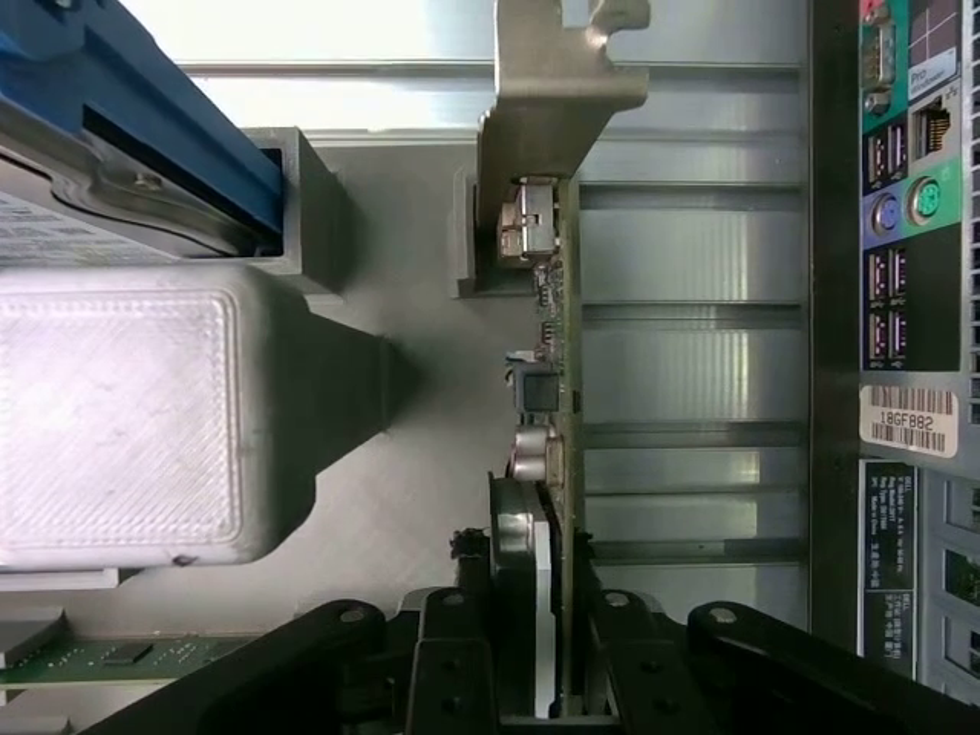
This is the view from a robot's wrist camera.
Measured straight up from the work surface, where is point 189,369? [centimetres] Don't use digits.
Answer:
Fourteen centimetres
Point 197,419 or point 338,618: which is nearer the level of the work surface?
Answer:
Point 338,618
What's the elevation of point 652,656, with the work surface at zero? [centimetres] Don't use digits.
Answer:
Eleven centimetres
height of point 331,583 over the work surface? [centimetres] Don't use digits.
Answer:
Zero centimetres
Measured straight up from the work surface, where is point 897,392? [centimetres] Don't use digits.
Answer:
Four centimetres
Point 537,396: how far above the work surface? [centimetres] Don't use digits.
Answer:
Seven centimetres
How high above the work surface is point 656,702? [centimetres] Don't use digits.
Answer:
Twelve centimetres
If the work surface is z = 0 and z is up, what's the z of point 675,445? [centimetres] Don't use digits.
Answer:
Zero centimetres
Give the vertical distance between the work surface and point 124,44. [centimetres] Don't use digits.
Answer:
Eleven centimetres
